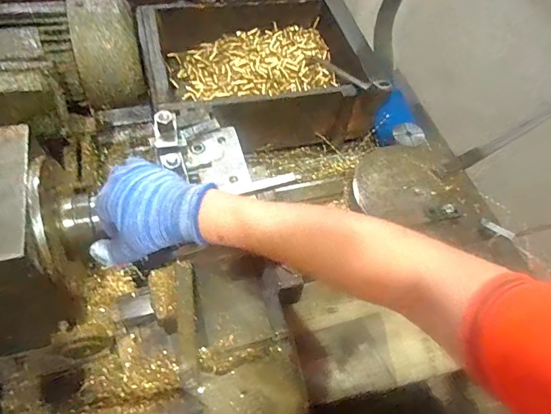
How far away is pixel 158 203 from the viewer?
393mm

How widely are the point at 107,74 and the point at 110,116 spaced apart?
22.7 centimetres

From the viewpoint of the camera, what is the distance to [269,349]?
47.2 centimetres

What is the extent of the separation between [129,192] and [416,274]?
0.264 m

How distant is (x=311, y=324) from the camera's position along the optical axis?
0.610 meters

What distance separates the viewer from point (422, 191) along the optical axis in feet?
2.021

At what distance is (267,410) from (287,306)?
8.25 inches

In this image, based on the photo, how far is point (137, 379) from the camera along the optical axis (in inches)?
22.77

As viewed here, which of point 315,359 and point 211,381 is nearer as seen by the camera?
point 211,381

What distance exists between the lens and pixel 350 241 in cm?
34.4

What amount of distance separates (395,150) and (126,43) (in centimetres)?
44.7

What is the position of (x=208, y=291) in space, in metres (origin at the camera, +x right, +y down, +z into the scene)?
(-0.079, 0.099, 0.491)

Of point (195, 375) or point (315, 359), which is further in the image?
point (315, 359)

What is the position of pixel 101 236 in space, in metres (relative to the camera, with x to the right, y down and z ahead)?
(-0.184, 0.032, 0.447)

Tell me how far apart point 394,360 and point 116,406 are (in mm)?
398

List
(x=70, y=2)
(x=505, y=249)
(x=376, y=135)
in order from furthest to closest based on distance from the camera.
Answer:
(x=376, y=135), (x=505, y=249), (x=70, y=2)

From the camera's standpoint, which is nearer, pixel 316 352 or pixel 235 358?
pixel 235 358

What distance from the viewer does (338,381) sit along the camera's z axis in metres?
0.603

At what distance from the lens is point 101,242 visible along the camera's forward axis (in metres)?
0.435

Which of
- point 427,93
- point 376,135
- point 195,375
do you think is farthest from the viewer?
point 427,93

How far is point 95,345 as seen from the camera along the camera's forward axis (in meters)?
0.504

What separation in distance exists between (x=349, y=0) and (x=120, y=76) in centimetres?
101.1

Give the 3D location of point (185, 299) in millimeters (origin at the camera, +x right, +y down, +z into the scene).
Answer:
(-100, 104, 464)
